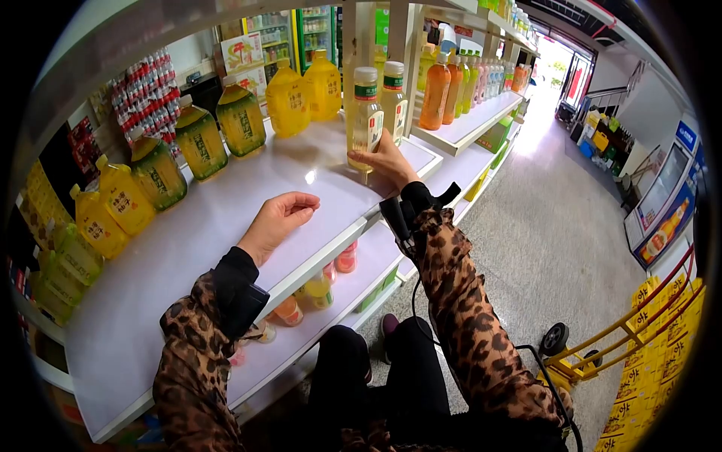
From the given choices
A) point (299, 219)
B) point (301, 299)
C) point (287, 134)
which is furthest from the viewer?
point (301, 299)

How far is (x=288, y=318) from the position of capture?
0.550 meters

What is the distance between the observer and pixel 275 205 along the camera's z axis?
313mm

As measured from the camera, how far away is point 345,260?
675mm

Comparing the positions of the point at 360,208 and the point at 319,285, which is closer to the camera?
the point at 360,208

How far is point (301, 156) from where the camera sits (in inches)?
19.56

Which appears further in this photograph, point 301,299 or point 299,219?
point 301,299

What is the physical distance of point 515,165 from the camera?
1913mm

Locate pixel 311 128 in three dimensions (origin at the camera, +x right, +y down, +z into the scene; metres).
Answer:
(-0.133, -0.255, 0.568)

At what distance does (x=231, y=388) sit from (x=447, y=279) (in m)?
0.641

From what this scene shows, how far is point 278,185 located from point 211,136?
19.3cm

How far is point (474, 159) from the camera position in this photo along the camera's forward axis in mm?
1181

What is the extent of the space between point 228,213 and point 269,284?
6.71 inches

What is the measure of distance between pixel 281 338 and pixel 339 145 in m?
0.540

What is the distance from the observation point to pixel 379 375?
0.886 meters

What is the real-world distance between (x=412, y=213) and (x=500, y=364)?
251mm

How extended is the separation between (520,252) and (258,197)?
5.192ft

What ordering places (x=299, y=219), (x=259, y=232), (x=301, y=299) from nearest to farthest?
(x=259, y=232) < (x=299, y=219) < (x=301, y=299)

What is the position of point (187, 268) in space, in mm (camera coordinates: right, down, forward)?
(-315, 79, 325)

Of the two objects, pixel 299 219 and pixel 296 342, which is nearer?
pixel 299 219

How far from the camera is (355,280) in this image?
27.94 inches

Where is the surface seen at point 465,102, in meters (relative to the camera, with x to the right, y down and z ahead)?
(0.357, -0.420, 0.662)

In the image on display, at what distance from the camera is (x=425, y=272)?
0.330m
